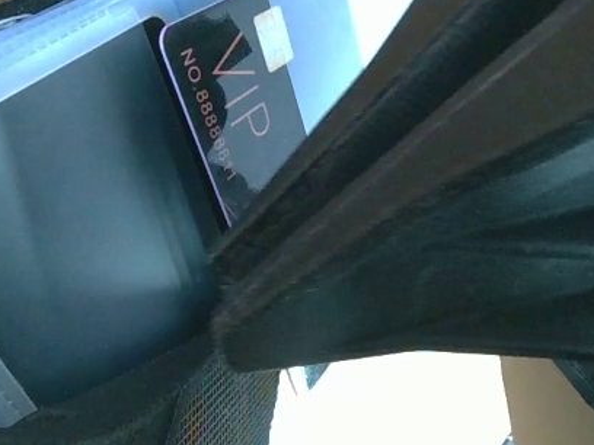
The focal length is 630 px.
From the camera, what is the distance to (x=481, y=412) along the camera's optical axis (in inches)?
11.23

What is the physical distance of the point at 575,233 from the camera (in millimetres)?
74

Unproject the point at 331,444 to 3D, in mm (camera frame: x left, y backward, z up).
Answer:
(-11, -196, -69)

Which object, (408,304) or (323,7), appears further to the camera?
(323,7)

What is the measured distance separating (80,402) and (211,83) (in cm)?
5.7

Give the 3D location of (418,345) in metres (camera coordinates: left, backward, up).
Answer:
(-0.018, -0.091, -0.018)

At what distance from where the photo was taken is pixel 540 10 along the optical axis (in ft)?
0.24

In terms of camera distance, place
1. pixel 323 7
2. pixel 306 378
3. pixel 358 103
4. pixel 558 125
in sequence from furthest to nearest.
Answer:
pixel 306 378, pixel 323 7, pixel 358 103, pixel 558 125

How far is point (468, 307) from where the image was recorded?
88 mm

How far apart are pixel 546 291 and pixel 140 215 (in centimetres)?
7.0

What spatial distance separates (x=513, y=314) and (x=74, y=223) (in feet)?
0.23

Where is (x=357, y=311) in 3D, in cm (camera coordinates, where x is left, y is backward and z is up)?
(-0.8, -8.3, -1.2)

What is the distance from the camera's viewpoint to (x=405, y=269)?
0.256 feet

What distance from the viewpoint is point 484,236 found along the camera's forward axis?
75mm

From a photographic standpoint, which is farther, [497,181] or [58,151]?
[58,151]

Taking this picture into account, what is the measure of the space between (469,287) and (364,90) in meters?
0.03

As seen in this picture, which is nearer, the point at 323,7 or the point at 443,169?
the point at 443,169

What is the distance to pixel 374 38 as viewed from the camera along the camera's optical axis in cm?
14.7

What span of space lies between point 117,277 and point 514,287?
0.224 feet

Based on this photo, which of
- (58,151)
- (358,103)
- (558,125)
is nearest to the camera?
(558,125)

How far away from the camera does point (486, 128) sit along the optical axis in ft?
0.21

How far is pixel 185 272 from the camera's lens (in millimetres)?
125

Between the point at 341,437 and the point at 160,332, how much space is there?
0.10 m
